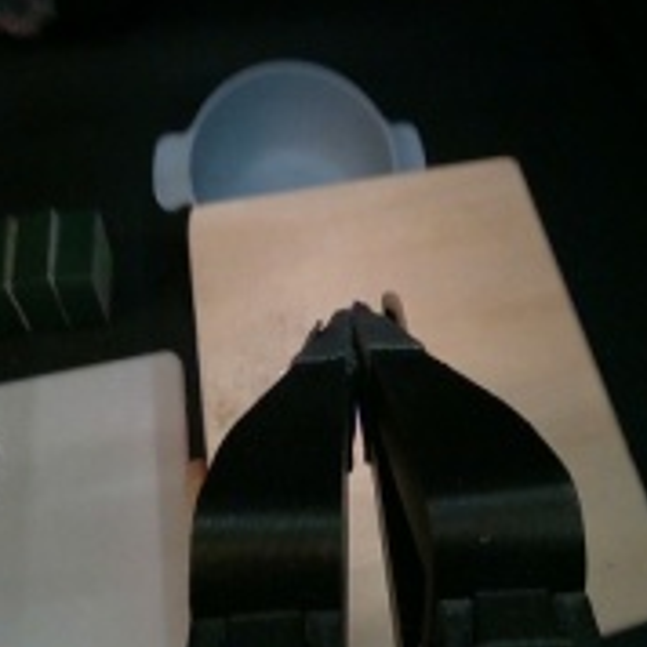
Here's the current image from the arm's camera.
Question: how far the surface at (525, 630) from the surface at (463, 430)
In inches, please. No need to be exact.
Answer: 1 inch

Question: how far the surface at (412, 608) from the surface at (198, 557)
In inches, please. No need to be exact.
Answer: 2 inches

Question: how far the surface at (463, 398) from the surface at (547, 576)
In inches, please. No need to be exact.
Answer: 1 inch

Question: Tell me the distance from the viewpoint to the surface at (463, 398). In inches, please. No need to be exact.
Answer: 4 inches

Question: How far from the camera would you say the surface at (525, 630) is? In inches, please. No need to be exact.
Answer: 3 inches

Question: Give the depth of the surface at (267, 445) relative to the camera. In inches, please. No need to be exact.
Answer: 3 inches

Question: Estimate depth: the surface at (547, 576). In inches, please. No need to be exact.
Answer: 3 inches

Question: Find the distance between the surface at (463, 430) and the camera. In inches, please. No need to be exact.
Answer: 3 inches

